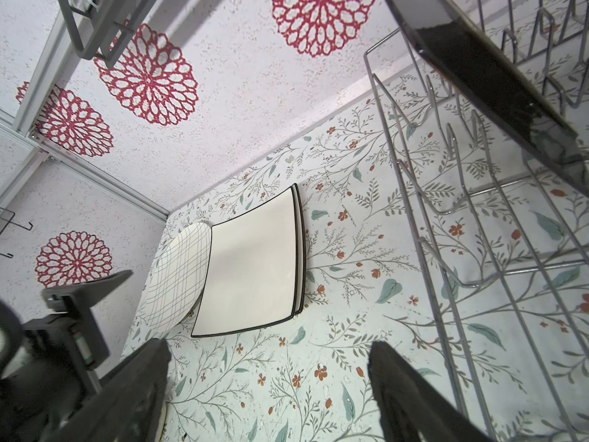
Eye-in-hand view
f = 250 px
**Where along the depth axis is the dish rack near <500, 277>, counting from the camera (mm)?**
236

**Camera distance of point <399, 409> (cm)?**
8.2

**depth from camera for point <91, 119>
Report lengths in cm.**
56.3

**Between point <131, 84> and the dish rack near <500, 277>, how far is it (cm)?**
68.2

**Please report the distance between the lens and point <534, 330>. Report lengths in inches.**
8.9

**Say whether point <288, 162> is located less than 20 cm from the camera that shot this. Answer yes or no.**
no

